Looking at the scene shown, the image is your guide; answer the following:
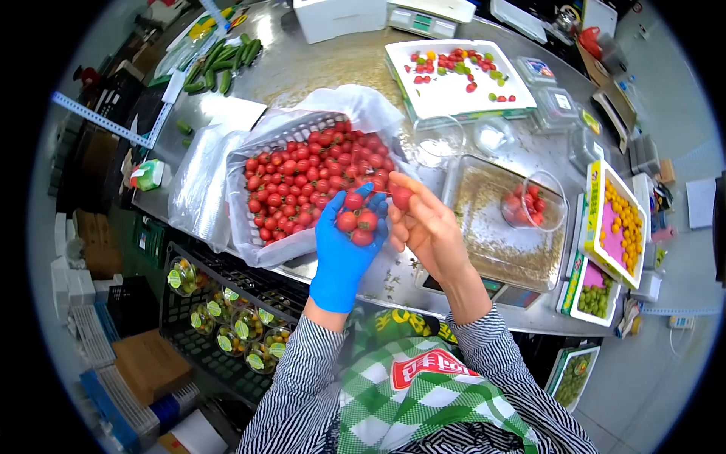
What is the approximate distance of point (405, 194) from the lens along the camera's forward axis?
0.26m

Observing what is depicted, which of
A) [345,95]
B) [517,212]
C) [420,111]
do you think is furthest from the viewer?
[420,111]

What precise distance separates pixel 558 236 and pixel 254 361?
3.019 ft

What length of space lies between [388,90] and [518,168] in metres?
0.44

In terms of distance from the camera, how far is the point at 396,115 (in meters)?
0.42

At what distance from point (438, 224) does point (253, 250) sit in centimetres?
33.9

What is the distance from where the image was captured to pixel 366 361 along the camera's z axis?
0.26 metres

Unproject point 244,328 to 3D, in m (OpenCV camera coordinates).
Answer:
(-0.397, 0.291, 0.556)

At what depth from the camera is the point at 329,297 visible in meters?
0.29

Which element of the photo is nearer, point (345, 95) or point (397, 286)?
point (345, 95)

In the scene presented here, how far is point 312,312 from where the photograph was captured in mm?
289

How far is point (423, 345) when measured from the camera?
0.33 metres

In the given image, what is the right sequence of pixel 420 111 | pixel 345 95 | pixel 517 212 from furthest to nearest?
pixel 420 111 → pixel 517 212 → pixel 345 95

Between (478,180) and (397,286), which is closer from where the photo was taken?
(478,180)

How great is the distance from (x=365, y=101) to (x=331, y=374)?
477mm

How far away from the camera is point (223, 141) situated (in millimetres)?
461

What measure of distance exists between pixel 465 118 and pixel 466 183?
22.7cm

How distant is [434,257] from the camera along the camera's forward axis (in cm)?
26.5

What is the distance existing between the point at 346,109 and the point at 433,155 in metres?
0.27

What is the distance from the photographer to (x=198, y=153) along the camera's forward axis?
1.515ft

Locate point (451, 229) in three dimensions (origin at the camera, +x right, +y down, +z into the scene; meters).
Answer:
(0.079, -0.001, 0.243)

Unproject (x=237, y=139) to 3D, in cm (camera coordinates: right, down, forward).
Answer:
(-35.6, -22.7, 47.4)
